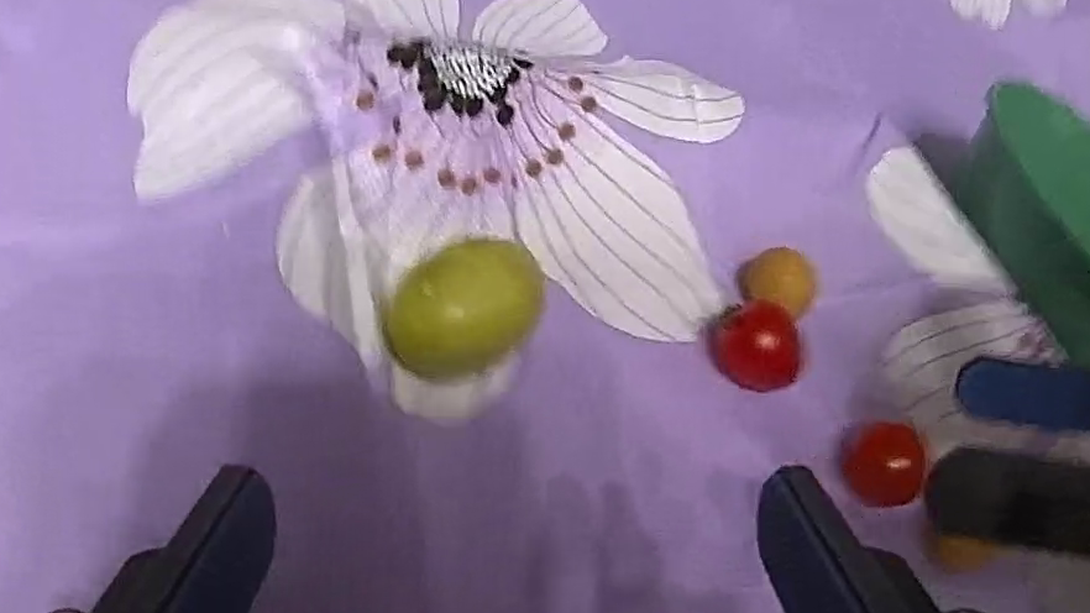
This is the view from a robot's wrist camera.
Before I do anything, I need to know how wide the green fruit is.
About 4.5 cm

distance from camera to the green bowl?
About 26.2 cm

